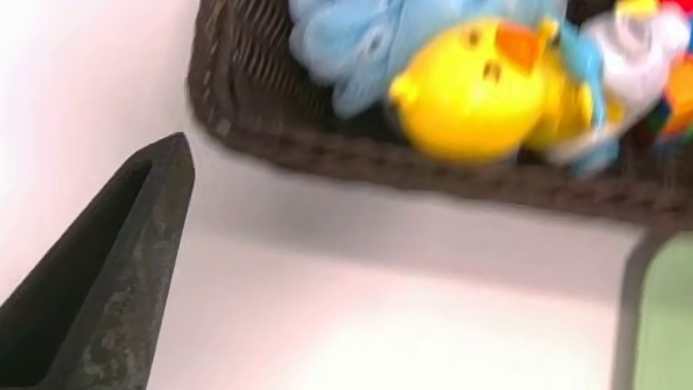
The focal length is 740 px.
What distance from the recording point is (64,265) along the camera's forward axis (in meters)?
0.094

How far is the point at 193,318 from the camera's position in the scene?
37.4 centimetres

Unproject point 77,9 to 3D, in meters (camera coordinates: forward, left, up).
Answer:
(0.451, 0.160, 0.111)

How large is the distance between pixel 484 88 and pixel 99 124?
0.242 metres

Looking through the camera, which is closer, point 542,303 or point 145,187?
point 145,187

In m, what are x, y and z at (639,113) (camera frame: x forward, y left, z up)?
(0.299, -0.124, 0.035)

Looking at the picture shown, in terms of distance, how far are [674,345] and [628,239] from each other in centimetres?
5.5

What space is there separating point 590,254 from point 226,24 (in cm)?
20.3

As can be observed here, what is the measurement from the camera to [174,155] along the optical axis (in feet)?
0.386

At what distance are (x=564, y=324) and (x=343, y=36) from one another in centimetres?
17.1

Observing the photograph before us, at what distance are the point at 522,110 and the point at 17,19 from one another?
329 millimetres

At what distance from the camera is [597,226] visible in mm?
359

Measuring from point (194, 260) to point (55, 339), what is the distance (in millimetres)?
304

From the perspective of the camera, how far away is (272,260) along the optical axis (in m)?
0.379

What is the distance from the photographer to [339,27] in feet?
0.979

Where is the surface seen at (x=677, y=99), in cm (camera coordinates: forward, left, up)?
(30.1, -14.2, 4.1)

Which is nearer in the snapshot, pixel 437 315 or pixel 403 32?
pixel 403 32

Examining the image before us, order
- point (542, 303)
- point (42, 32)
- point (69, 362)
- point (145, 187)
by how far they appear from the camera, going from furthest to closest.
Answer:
point (42, 32)
point (542, 303)
point (145, 187)
point (69, 362)

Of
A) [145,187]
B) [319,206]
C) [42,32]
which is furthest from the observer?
[42,32]

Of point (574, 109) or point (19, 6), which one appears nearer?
point (574, 109)

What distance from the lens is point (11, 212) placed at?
0.411 m

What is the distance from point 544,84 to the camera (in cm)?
27.9

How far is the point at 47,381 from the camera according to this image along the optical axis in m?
0.077
